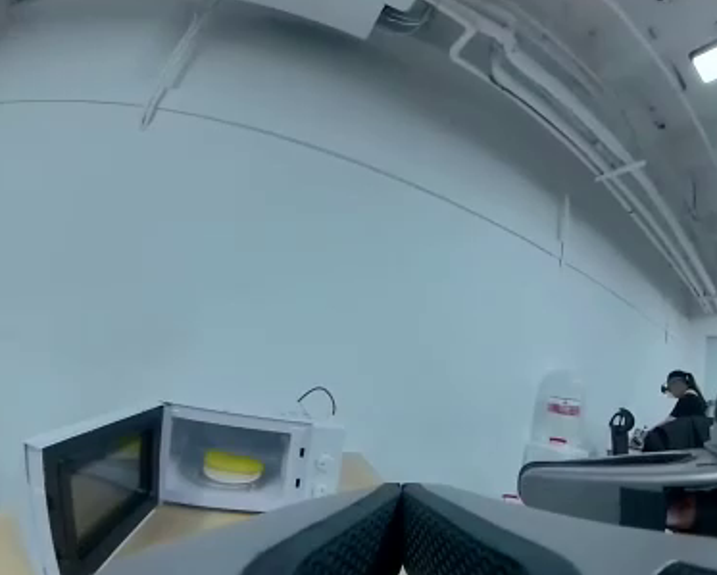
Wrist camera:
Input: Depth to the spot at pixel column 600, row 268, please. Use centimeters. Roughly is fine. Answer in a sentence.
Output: Along the camera's viewing axis, the spot at pixel column 600, row 268 is 193 cm out.
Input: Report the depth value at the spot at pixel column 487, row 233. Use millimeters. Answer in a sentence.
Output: In camera coordinates, the spot at pixel column 487, row 233 has a depth of 1530 mm.
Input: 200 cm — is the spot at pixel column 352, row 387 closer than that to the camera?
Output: yes
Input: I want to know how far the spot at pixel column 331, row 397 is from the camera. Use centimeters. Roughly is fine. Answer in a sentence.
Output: The camera sees the spot at pixel column 331, row 397 at a depth of 109 cm.
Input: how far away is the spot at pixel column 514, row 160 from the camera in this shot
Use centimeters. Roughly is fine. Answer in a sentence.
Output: From the viewpoint of this photo, the spot at pixel column 514, row 160 is 175 cm away.
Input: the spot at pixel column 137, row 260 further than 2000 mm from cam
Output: no
